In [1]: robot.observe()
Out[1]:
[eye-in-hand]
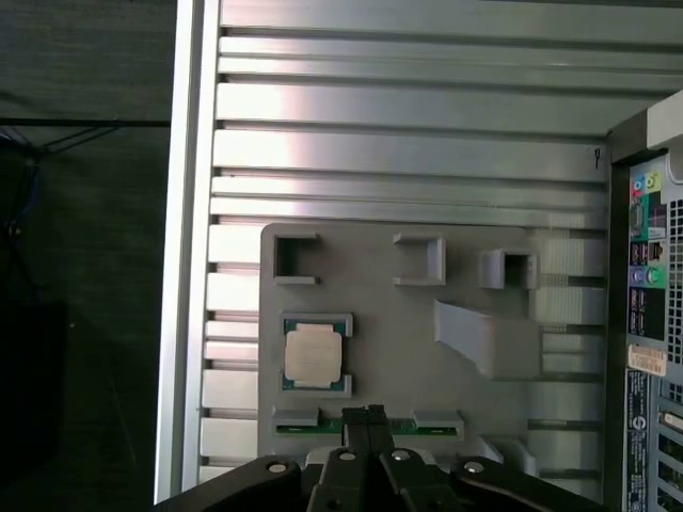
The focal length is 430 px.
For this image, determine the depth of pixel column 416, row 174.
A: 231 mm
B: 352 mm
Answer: B: 352 mm
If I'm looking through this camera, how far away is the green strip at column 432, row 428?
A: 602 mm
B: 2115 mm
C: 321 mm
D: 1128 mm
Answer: C: 321 mm
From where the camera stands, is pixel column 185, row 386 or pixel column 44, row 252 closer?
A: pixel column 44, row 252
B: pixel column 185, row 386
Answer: B: pixel column 185, row 386
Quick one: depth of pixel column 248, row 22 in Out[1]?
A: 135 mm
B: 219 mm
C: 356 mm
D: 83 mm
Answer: C: 356 mm
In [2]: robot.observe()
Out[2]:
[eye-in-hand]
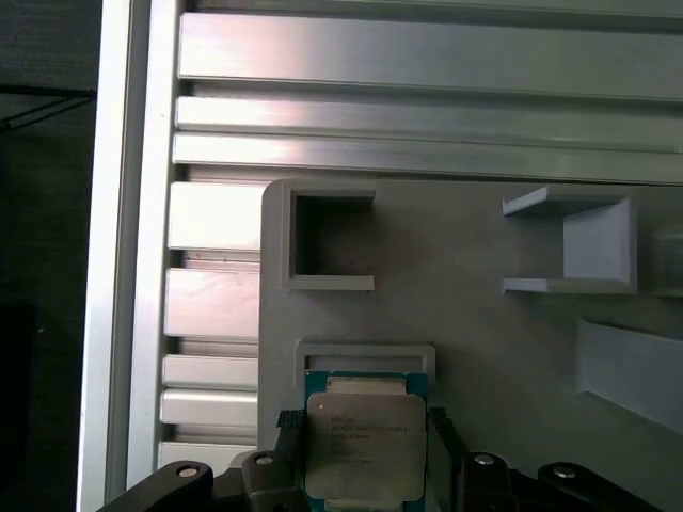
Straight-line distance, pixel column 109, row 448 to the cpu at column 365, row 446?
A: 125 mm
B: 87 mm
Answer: A: 125 mm
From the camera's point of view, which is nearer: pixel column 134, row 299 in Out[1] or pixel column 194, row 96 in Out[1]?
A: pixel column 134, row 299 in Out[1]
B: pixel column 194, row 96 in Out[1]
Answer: B: pixel column 194, row 96 in Out[1]
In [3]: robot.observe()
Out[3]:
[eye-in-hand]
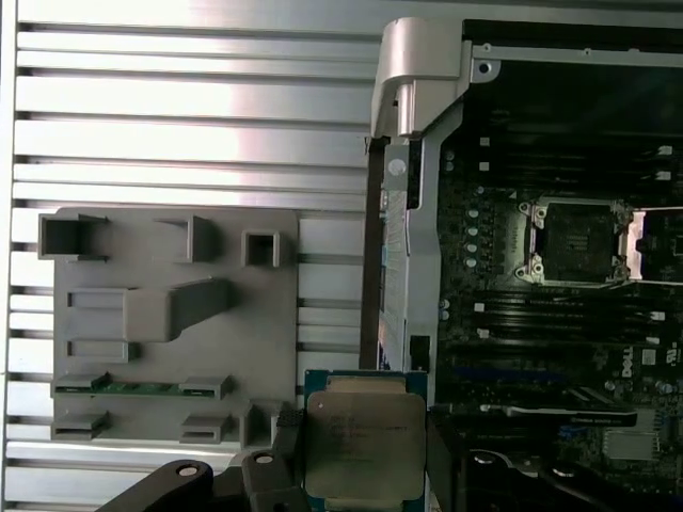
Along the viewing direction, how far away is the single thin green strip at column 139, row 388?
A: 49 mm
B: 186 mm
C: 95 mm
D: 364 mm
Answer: D: 364 mm
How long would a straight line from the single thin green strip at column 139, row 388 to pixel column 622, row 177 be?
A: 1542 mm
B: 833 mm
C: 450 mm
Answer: C: 450 mm
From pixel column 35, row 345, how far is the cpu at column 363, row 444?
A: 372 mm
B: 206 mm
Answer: A: 372 mm
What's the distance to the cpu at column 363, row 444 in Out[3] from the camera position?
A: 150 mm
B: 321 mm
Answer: A: 150 mm
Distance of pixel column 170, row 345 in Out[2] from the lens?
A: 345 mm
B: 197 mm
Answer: B: 197 mm
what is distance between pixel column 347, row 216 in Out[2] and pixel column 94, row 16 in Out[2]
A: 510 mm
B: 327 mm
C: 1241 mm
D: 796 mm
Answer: C: 1241 mm
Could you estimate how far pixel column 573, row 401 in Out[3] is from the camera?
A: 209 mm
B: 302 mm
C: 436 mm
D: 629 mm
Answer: B: 302 mm
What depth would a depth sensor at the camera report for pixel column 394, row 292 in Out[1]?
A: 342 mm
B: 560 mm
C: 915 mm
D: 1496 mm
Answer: A: 342 mm
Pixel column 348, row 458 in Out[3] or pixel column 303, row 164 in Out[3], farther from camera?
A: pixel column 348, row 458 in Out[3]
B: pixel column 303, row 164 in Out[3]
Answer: B: pixel column 303, row 164 in Out[3]
